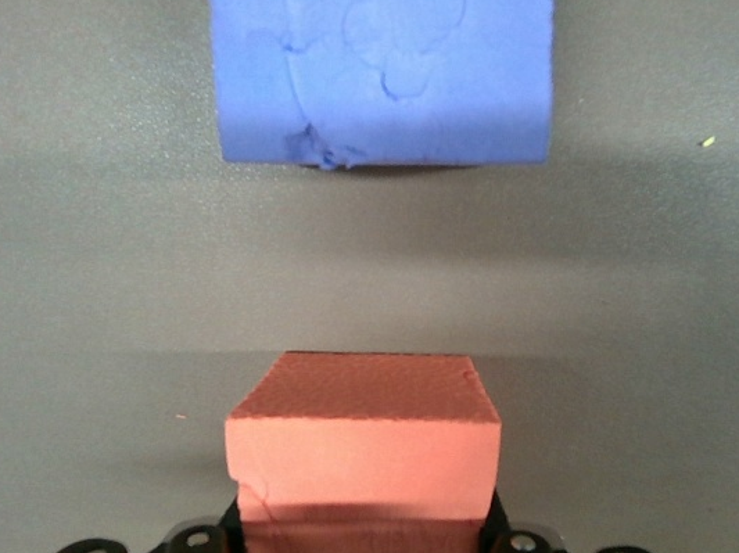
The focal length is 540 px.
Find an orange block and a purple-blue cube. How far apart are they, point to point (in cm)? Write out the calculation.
Orange block: at (361, 444), depth ≈ 11.8 cm
Purple-blue cube: at (380, 61), depth ≈ 9.6 cm
Offset across the image ≈ 7.4 cm
Depth offset = 11.8 - 9.6 = 2.2 cm
Total distance = sqrt(offset across the image^2 + depth offset^2) = sqrt(7.4^2 + 2.2^2) = 7.7 cm
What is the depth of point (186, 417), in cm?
18.0
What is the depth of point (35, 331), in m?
0.173
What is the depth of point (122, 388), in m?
0.178
